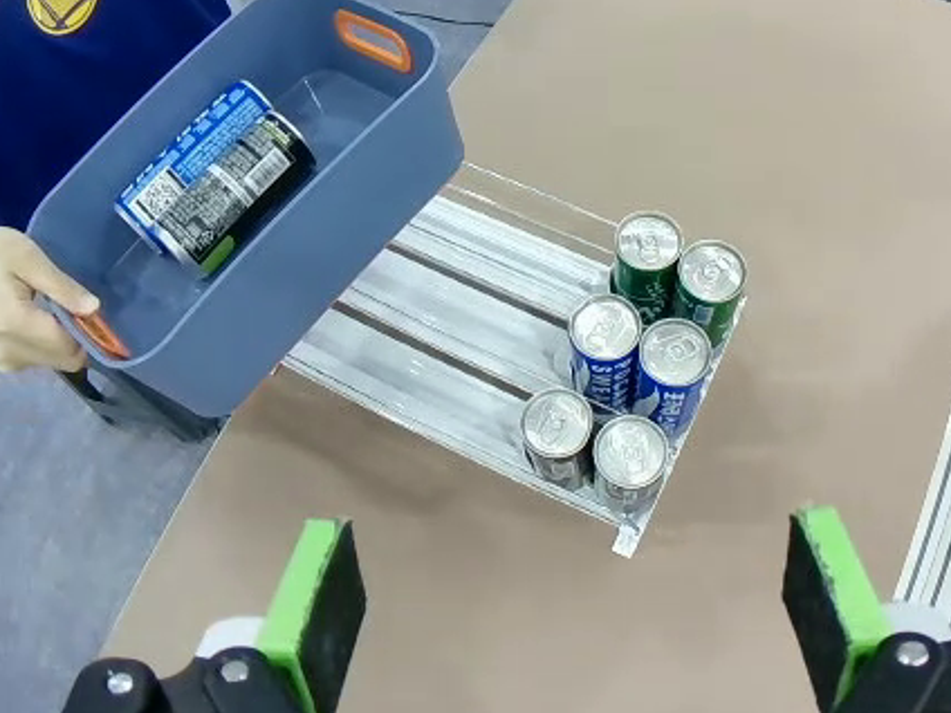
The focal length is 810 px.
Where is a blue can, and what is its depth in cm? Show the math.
Location: (604, 328)
Edge pixels: (573, 353), (635, 353)
Apparent span = 635 - 573 = 62 px
Real span: about 4.4 cm
Distance = focal length * real span / apparent span = 810 * 4.4 / 62 = 57.5 cm
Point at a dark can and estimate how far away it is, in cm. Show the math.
Location: (649, 238)
Edge pixels: (615, 266), (676, 270)
Apparent span = sqrt((676 - 615)^2 + (270 - 266)^2) = 61 px
Real span: about 4.5 cm
Distance = focal length * real span / apparent span = 810 * 4.5 / 61 = 59.8 cm
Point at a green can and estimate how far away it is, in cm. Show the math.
Location: (714, 270)
Edge pixels: (677, 289), (741, 298)
Apparent span = sqrt((741 - 677)^2 + (298 - 289)^2) = 65 px
Real span: about 4.8 cm
Distance = focal length * real span / apparent span = 810 * 4.8 / 65 = 59.8 cm
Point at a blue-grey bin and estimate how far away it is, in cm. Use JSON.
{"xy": [384, 68], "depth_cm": 55.0}
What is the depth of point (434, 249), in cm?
75.9
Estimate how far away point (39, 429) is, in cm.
159.7
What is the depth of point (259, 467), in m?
0.671
